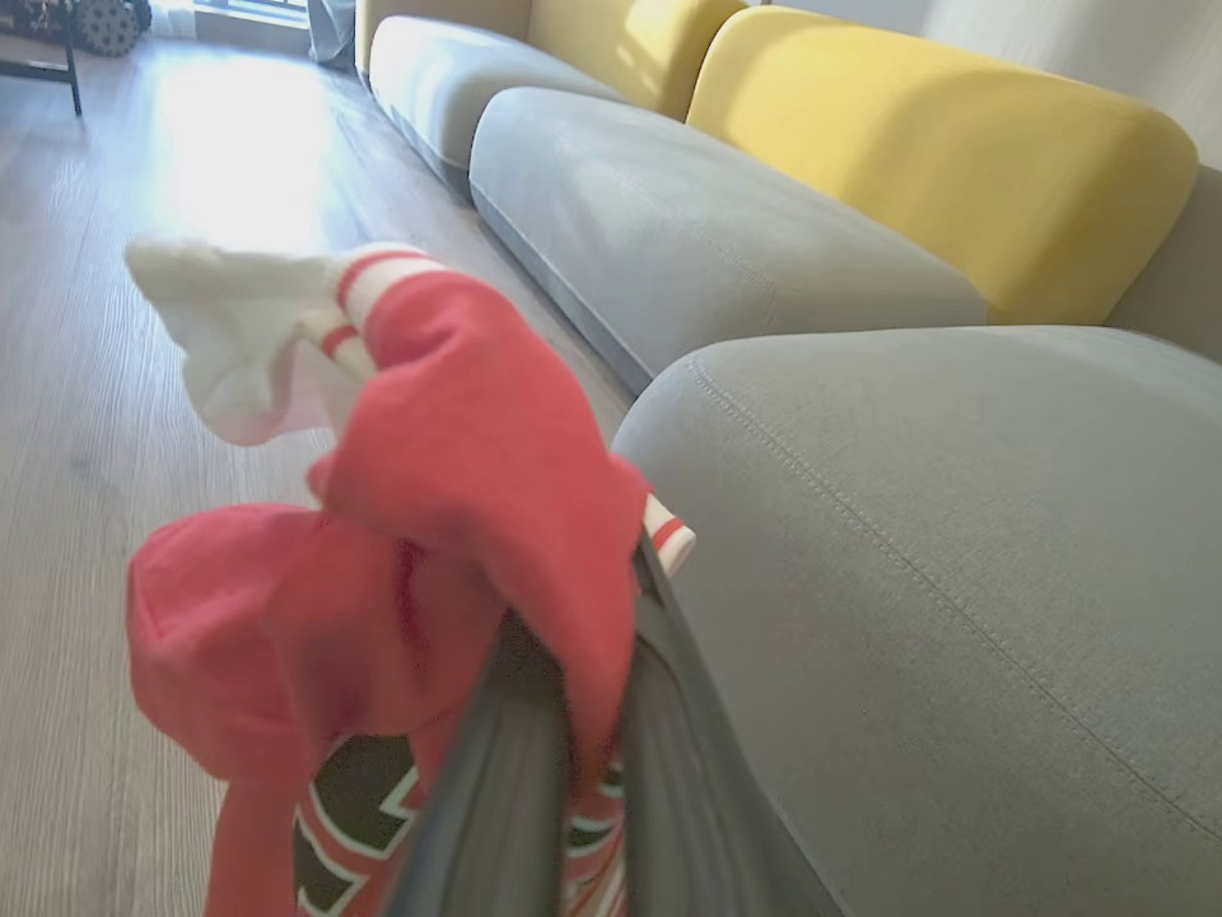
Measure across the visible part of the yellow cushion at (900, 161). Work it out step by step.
Actual size ≈ 111.6 cm
Opposite edges: (694, 100), (1163, 239)
Size in the image = √((1163 - 694)² + (239 - 100)²) = 489 px
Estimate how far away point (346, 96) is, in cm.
250.3
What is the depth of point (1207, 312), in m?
1.106
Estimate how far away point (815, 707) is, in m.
0.427
